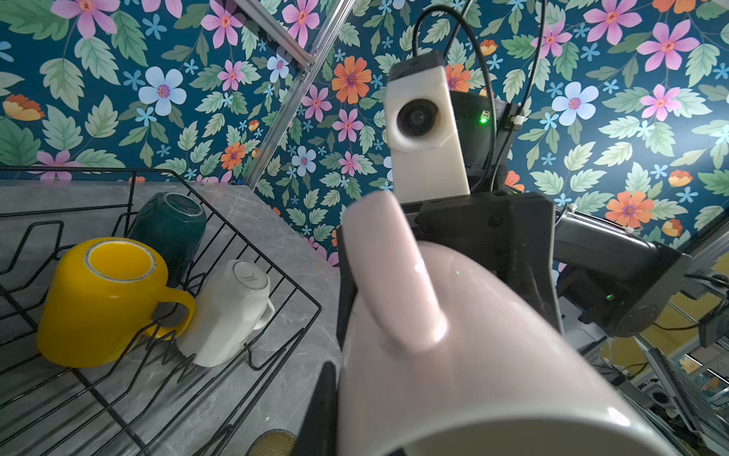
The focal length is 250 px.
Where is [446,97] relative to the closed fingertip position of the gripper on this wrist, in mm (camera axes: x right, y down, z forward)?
(49, -115, 38)

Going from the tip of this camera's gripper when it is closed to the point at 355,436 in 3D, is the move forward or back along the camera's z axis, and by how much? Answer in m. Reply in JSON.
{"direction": "back", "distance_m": 0.039}

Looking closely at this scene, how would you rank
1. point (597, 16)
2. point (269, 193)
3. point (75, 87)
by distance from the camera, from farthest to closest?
1. point (269, 193)
2. point (597, 16)
3. point (75, 87)

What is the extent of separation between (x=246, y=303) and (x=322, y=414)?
25.5 centimetres

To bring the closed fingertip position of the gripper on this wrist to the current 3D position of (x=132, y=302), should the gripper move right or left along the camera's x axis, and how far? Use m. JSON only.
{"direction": "left", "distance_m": 0.206}

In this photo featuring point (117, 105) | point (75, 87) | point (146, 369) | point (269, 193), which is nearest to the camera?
point (146, 369)

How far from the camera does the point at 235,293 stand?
0.289m

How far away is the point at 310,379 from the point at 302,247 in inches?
15.65

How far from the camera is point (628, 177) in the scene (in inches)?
23.52

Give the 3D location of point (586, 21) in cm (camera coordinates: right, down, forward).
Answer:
(53.4, -44.4, 57.8)

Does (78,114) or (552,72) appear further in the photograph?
(552,72)

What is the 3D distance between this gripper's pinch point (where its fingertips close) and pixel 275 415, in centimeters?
33.7

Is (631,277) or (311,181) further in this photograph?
(311,181)

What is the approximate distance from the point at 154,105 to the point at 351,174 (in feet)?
1.615

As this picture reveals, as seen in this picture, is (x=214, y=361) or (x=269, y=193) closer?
(x=214, y=361)

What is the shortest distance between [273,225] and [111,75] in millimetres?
445

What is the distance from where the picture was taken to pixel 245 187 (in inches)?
33.33

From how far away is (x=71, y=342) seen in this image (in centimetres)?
22.8

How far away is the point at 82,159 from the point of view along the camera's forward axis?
443mm

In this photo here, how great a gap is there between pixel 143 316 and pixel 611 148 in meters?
0.929

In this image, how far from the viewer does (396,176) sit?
0.170 meters

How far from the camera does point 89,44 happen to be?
0.365 meters

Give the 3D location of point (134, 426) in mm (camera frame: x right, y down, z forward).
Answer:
(-220, 186, 256)

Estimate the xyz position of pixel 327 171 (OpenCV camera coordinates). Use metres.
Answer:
(-0.082, -0.177, 0.822)

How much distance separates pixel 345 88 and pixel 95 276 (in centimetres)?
72.8

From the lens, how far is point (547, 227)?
0.116 metres

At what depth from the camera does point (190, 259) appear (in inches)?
14.36
